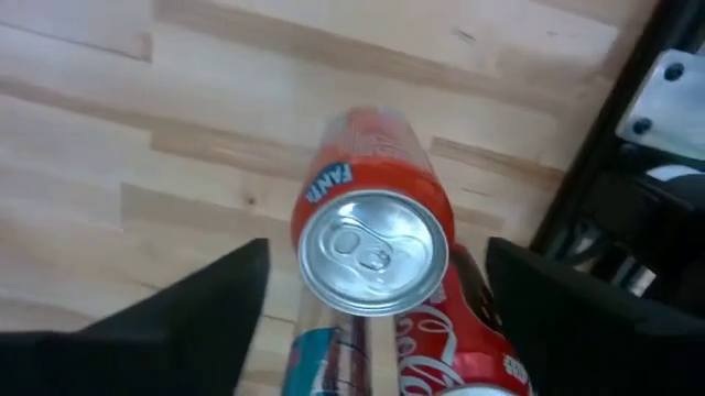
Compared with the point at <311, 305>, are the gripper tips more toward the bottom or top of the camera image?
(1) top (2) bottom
(1)
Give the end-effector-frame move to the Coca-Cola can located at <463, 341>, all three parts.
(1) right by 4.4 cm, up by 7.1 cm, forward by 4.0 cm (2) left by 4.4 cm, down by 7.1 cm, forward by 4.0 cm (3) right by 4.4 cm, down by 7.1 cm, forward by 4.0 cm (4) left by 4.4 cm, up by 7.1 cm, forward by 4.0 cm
(3)
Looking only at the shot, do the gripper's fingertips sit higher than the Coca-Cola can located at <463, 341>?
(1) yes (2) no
(1)
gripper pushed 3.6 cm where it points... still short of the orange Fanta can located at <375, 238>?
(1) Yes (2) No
(2)
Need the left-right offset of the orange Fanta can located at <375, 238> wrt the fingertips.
left by 0.2 cm
